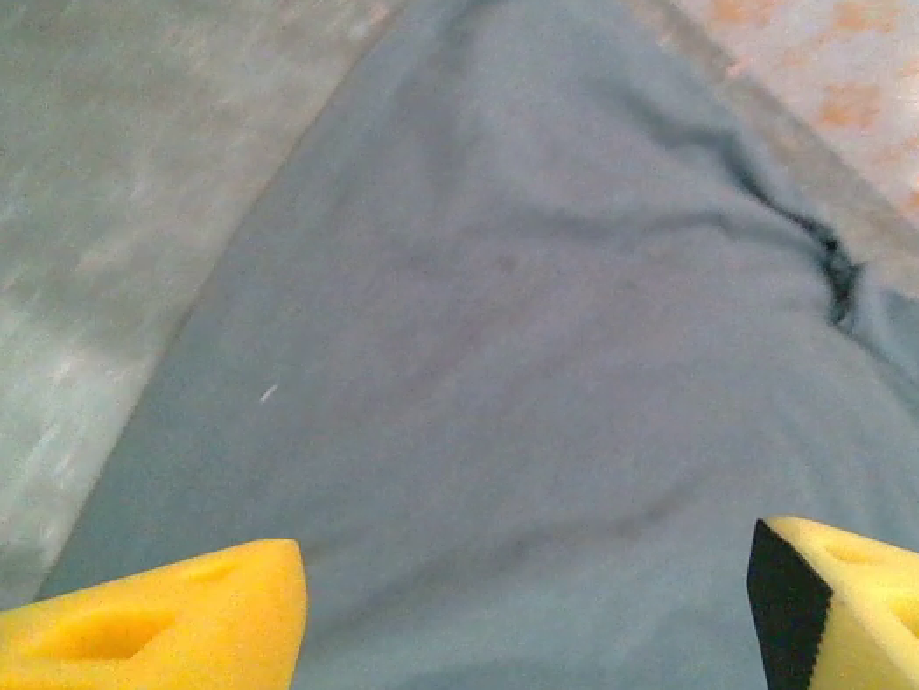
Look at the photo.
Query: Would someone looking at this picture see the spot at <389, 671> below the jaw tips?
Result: Yes.
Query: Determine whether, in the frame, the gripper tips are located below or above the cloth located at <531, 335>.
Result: The gripper tips appear below the cloth located at <531, 335> in the frame.
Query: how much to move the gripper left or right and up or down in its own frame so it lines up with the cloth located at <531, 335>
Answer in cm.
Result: It's 0.3cm right and 9.8cm down.
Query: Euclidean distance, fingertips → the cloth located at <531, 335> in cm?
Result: 26.0cm away.
